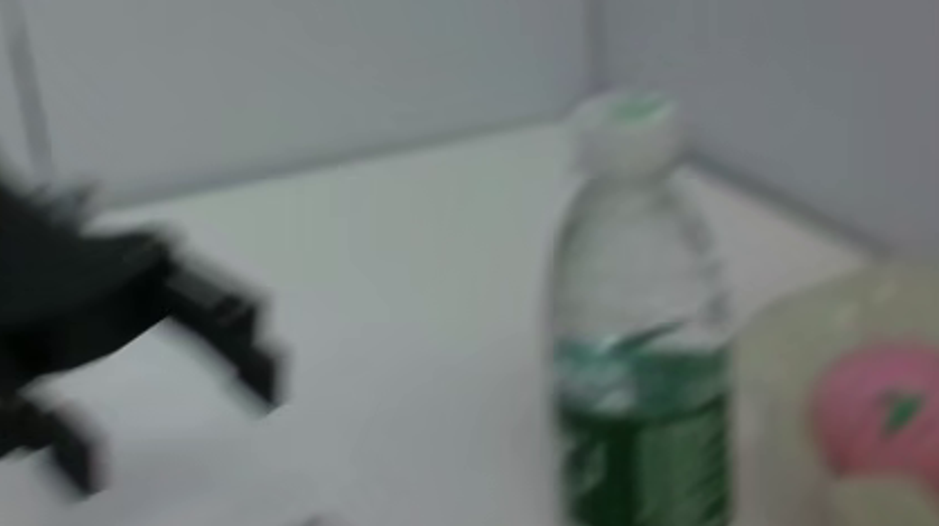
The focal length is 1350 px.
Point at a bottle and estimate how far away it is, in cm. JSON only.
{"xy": [637, 276], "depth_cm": 42.7}
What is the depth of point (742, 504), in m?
0.521
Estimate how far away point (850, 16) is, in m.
0.691
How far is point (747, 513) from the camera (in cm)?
51.6
